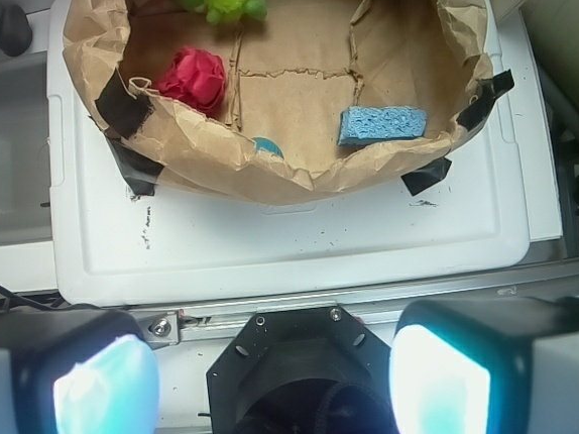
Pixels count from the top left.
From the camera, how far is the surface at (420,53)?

around 29.3cm

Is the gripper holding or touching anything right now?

No, nothing

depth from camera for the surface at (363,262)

around 28.6cm

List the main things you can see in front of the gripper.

Paper bag, red rose-like item, blue sponge, bright green item, small round blue item, black tape, white lid or tray

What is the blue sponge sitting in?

The brown paper bag

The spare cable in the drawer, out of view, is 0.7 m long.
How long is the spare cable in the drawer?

0.7 m

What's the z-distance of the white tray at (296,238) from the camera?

around 28.4cm

